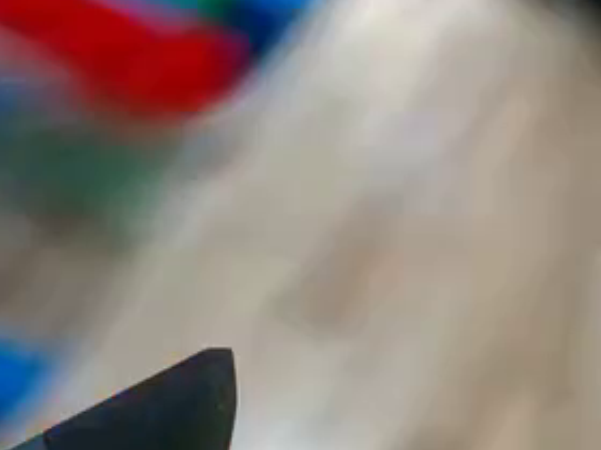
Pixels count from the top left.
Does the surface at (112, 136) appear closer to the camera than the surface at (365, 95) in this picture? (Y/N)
Y

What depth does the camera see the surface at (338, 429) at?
Approximately 30.5 centimetres.

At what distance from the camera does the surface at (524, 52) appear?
48.4 centimetres.

